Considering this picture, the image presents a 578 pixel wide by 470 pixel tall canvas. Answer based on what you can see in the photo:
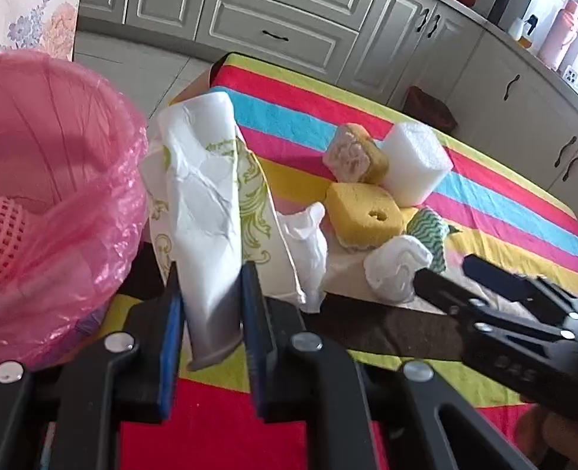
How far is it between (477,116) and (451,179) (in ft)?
4.25

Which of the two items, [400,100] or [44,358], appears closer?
[44,358]

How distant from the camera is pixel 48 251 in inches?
5.26

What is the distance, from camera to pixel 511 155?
4.037ft

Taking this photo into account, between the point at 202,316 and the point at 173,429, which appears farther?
the point at 173,429

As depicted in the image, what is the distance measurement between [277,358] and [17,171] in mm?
332

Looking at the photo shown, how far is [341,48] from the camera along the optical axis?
5.218 ft

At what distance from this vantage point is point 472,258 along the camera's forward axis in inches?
10.20

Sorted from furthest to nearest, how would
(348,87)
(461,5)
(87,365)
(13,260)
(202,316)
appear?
(348,87) → (461,5) → (13,260) → (202,316) → (87,365)

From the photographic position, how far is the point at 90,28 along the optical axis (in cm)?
148.2

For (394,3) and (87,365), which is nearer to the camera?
(87,365)

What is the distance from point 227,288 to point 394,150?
0.29 meters

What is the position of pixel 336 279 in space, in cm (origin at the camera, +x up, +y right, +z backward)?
(-3.5, 3.8, -29.1)

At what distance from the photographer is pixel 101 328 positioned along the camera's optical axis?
0.651ft

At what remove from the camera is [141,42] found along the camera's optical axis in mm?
1567

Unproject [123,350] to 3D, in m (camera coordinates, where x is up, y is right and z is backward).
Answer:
(-0.027, -0.036, -0.074)

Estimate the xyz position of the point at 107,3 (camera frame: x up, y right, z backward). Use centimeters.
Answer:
(115.2, -86.7, -138.0)

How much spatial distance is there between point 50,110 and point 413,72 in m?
1.80

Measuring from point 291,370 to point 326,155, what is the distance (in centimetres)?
31.5

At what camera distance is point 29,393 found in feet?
0.19

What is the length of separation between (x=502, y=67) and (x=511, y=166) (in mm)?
481

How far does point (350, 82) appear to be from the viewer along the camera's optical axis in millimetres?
1724

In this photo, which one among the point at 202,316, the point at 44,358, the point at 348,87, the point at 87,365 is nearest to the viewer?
the point at 87,365
